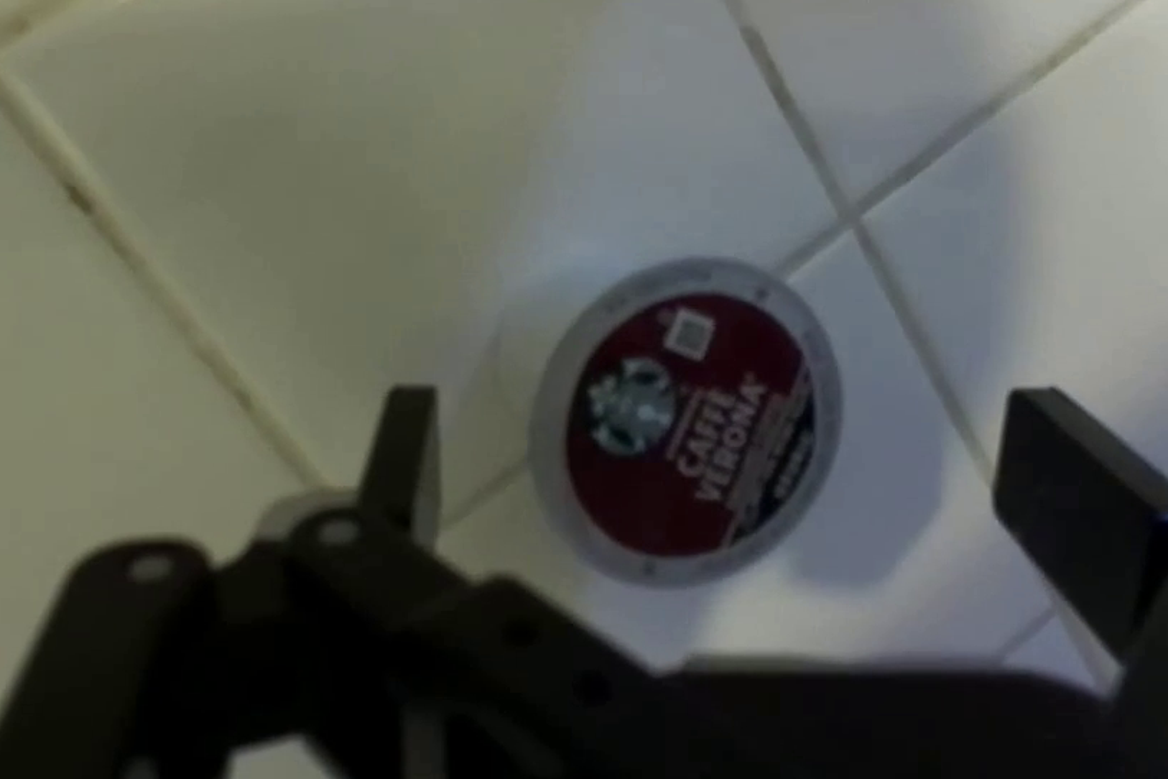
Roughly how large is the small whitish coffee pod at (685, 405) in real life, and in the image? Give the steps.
Actual size ≈ 4.9 cm
Opposite edges: (685, 259), (685, 584)
Apparent size = 584 - 259 = 325 px
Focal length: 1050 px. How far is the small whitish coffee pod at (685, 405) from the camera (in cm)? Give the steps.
Distance = focal length · actual size / apparent size = 1050 · 4.9 / 325 = 15.8 cm
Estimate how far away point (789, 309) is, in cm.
15.6
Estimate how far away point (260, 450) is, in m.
0.184
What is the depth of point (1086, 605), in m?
0.137
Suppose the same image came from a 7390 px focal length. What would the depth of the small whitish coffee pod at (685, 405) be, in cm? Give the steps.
Distance = focal length · actual size / apparent size = 7390 · 4.9 / 325 = 111.4 cm
